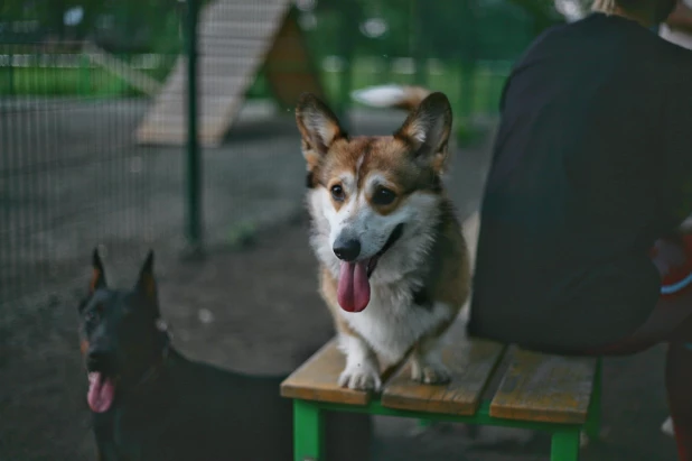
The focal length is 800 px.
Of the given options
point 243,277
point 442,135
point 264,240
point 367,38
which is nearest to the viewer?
point 442,135

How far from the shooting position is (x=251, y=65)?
26.2 feet

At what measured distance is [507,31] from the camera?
511 inches

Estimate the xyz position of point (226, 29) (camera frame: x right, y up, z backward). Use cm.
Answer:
(-94, 158, -629)

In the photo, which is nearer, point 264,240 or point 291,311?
point 291,311

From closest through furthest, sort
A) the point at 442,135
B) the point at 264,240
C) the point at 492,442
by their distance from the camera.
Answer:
1. the point at 442,135
2. the point at 492,442
3. the point at 264,240

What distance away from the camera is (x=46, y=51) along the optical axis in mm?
3939

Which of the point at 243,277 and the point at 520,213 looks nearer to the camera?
the point at 520,213

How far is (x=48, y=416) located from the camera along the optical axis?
120 inches

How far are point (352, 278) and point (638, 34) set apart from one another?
1089 mm

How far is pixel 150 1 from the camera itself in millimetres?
5238

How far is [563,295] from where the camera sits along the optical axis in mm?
2391

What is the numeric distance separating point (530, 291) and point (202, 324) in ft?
7.53

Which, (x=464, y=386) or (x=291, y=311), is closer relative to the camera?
(x=464, y=386)

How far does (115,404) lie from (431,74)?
11.0m

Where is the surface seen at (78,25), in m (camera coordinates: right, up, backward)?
(-1.36, 1.05, -4.08)

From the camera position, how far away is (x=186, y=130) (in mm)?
5672

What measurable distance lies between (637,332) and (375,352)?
79cm

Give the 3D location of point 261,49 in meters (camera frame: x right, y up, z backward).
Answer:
(-0.87, 1.86, -8.23)

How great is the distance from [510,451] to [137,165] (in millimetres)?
4667

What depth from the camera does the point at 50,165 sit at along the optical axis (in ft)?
15.3

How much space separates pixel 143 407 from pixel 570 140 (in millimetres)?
1451

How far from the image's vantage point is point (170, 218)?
679 centimetres
